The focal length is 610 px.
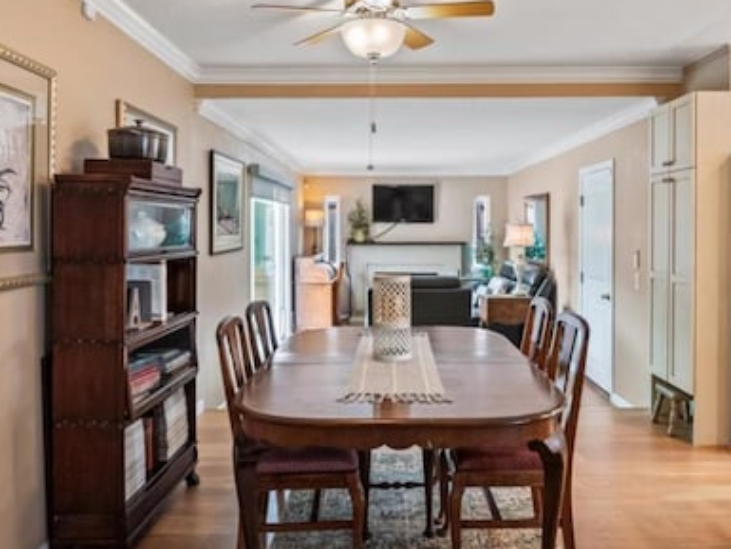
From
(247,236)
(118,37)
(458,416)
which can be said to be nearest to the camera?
(458,416)

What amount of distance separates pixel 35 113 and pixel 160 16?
42.6 inches

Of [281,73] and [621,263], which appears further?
[621,263]

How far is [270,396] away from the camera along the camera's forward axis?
2.14 metres

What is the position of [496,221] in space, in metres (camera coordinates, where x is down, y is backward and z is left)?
(-0.87, -9.70, -2.12)

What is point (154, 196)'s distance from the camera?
103 inches

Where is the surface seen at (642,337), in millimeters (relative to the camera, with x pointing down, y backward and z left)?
(462, -4555, -2084)

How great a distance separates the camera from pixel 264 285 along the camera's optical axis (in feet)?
22.5

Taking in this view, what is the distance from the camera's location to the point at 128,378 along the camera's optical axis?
243 centimetres

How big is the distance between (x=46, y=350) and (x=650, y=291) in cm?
380

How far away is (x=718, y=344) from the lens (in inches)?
144

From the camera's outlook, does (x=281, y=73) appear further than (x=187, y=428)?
Yes

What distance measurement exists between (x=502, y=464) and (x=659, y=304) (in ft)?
8.06

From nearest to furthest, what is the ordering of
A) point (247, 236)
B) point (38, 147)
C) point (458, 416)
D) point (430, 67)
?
point (458, 416), point (38, 147), point (430, 67), point (247, 236)

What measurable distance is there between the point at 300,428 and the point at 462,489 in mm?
705

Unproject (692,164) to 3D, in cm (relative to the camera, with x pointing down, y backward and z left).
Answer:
(-67, -357, -197)

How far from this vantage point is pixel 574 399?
2248 mm

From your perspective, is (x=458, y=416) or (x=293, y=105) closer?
(x=458, y=416)

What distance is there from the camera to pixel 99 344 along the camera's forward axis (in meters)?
2.39

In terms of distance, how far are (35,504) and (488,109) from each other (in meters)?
3.96

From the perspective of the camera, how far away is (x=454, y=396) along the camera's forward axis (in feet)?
6.97

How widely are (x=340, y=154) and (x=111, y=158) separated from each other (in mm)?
5676

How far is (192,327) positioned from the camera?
3268 mm
